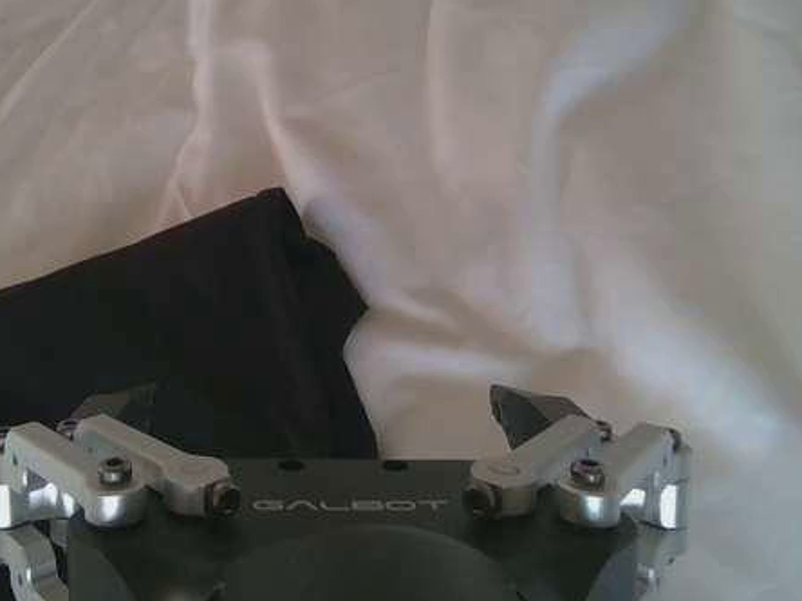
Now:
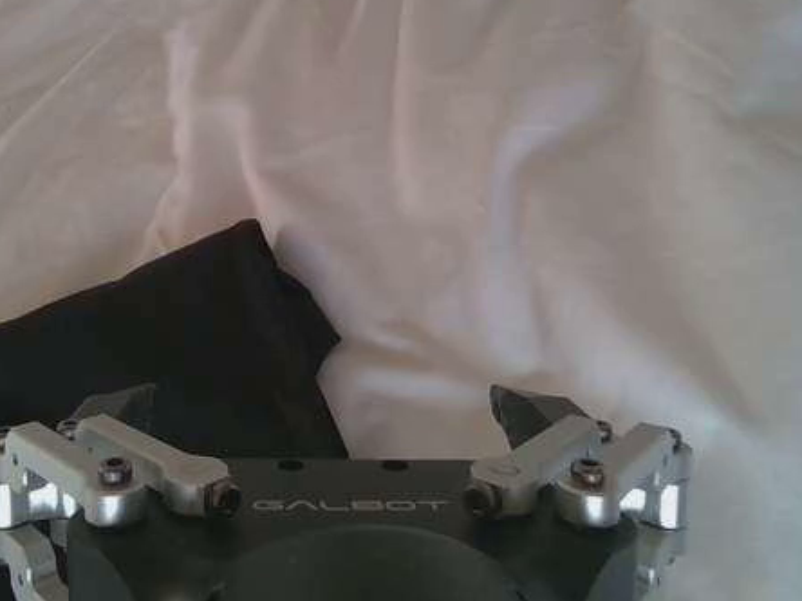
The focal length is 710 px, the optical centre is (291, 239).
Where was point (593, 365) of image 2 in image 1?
[638, 345]
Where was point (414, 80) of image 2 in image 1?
[451, 14]
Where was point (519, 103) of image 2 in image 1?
[567, 41]
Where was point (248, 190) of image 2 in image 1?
[270, 141]
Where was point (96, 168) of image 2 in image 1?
[115, 115]
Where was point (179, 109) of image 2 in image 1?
[200, 48]
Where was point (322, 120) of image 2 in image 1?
[350, 60]
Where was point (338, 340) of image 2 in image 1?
[365, 309]
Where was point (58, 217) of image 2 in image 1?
[78, 168]
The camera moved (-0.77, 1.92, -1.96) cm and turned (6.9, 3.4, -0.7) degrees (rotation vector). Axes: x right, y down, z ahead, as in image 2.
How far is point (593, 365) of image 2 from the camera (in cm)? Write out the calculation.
Match in image 1: (638, 345)
Lens distortion: small
With the camera's turn undone = (638, 345) rotated by (-6.9, -3.4, 0.7) degrees = (593, 434)
Shift in y = 434 - 365 = 69 px
Pixels from centre = 434 - 239 = 195 px
Depth = (focal length * move down - pixels from centre * move ahead) / shift = (710 * 1.92 - 195 * (-1.96)) / 69 = (1363.2 - (-382.2)) / 69 = 1745.4 / 69 = 25.3 cm
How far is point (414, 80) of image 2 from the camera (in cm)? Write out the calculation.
Match in image 1: (451, 14)
Lens distortion: small
With the camera's turn undone = (451, 14) rotated by (-6.9, -3.4, 0.7) degrees = (405, 109)
Shift in y = 109 - 80 = 29 px
Pixels from centre = 109 - 239 = -130 px
Depth = (focal length * move down - pixels from centre * move ahead) / shift = (710 * 1.92 - (-130) * (-1.96)) / 29 = (1363.2 - 254.8) / 29 = 1108.4 / 29 = 38.2 cm
